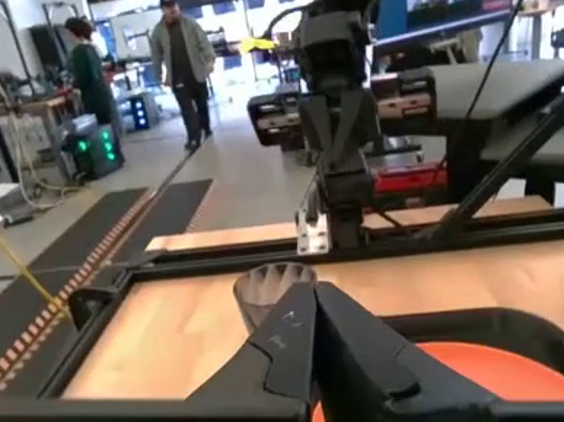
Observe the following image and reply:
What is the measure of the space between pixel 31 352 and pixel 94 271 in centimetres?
74.2

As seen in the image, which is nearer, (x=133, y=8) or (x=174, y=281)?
(x=174, y=281)

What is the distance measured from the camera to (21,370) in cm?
196.3

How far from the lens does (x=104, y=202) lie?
393.0 cm

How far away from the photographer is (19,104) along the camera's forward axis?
4.303 metres

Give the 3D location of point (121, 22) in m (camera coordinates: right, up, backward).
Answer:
(-1.782, 2.092, -5.246)

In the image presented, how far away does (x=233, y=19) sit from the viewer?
528.2 cm

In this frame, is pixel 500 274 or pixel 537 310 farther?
pixel 500 274

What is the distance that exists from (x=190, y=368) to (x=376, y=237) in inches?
14.71

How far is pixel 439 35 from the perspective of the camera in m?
1.215

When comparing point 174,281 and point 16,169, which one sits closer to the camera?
point 174,281

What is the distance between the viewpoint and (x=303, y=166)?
13.192 feet

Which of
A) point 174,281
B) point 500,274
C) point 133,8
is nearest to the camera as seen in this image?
point 500,274

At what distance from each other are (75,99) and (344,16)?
4863 millimetres

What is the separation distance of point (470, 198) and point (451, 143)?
288 mm

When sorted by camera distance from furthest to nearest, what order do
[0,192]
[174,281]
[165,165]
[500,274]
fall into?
[165,165], [0,192], [174,281], [500,274]

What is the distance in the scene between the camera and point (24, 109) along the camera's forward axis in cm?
430.3

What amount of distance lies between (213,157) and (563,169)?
399.1 cm

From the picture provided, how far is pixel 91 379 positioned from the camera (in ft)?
1.868

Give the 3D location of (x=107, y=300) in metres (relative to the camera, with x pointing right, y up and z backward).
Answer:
(-0.269, -0.138, -0.712)

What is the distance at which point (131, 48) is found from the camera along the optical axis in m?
5.370

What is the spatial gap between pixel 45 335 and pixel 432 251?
2061 mm

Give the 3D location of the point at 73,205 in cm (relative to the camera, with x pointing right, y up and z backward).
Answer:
(-177.7, 4.3, -396.8)
